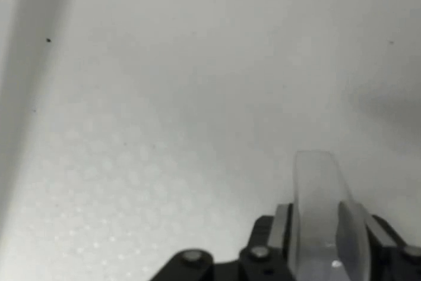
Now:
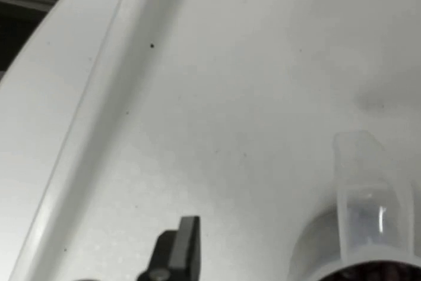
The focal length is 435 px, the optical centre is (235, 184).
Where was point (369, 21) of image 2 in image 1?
out of view
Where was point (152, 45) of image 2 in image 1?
[48, 40]
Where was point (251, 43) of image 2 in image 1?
[144, 29]
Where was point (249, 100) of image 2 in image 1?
[150, 89]
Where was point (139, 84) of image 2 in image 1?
[41, 80]
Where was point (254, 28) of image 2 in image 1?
[145, 13]
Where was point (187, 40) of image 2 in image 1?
[82, 31]
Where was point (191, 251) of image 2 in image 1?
on the gripper
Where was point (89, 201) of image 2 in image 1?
[10, 201]
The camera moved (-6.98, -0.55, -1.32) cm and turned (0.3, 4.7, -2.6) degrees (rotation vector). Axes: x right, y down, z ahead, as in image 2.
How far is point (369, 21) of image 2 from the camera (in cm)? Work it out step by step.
Match in image 1: out of view, so can't triangulate
Depth: about 22.4 cm
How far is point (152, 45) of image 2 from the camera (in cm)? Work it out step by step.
Match in image 1: (48, 40)
Lens distortion: small
Corrected for the turn = (48, 40) rotated by (-0.3, -4.7, 2.6) degrees = (12, 27)
Parallax in x = 12 - 152 = -140 px
Pixels from centre = 12 - 235 = -223 px
Depth = (focal length * move right - pixels from centre * move ahead) / parallax = (435 * (-6.98) - (-223) * (-1.32)) / (-140) = (-3036.3 - 294.36) / (-140) = -3330.66 / (-140) = 23.8 cm
